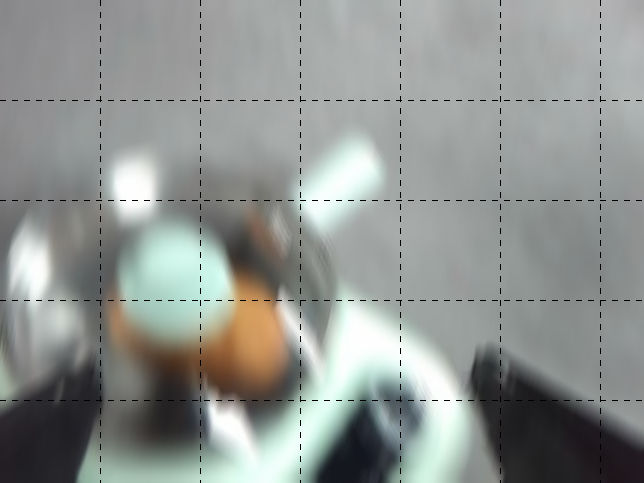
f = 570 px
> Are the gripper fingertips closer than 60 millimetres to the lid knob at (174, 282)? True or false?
False.
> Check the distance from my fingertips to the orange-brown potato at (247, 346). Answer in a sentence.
It measures 153 millimetres.
